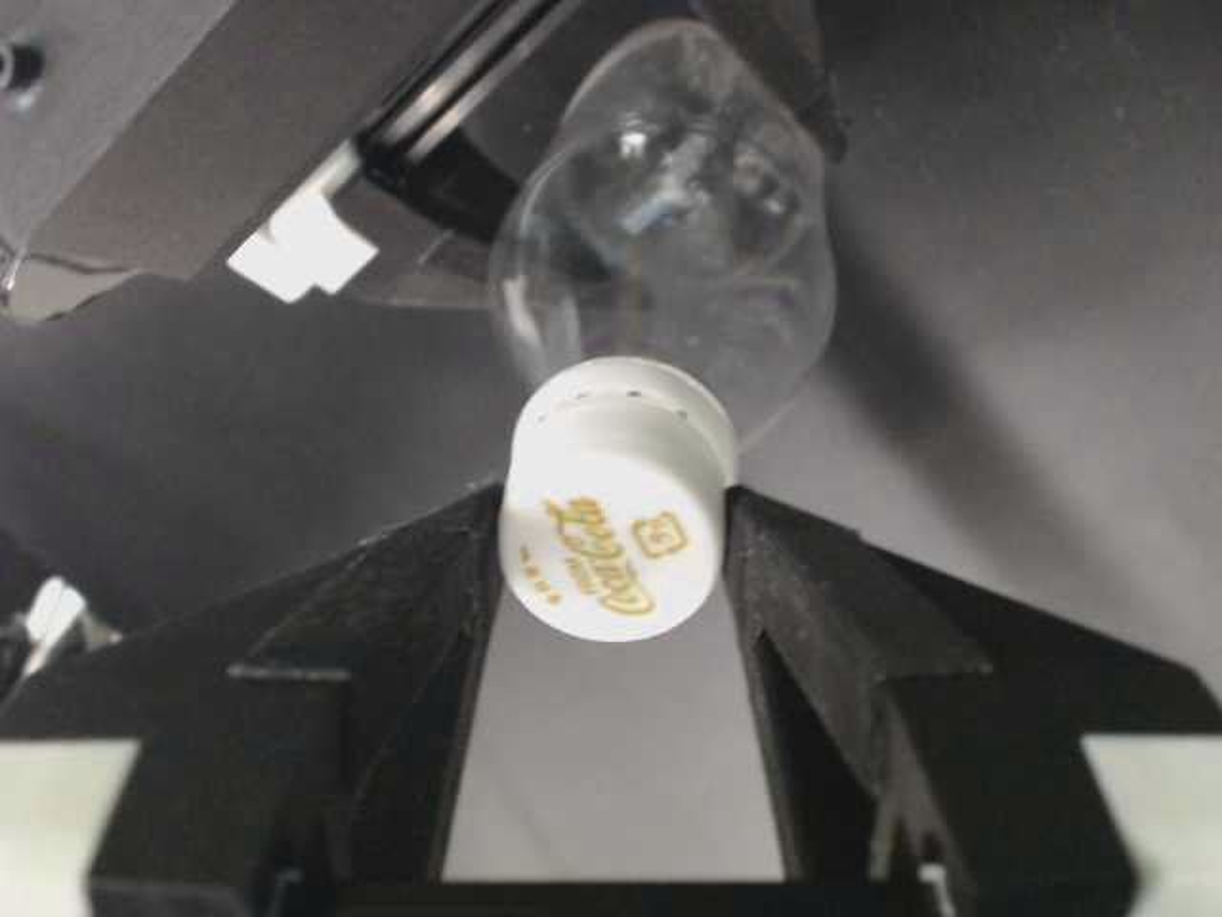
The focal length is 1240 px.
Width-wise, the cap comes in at 2.7 centimeters.
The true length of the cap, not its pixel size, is 3.8 centimeters.
